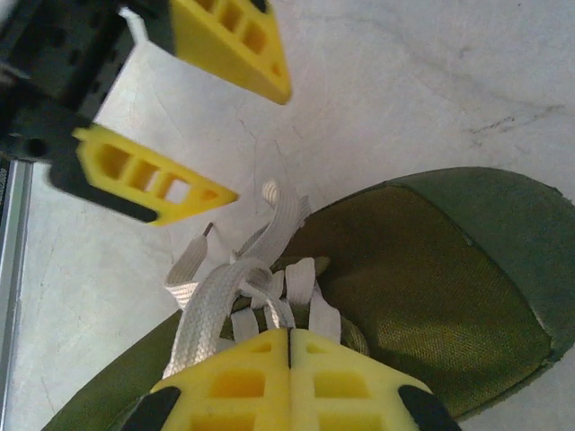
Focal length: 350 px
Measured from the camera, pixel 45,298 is 11 inches away.
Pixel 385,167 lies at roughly 8 inches from the camera.
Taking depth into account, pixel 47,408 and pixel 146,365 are 5 inches apart.
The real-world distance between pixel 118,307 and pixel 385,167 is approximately 8 inches.
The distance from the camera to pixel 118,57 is 6 inches.
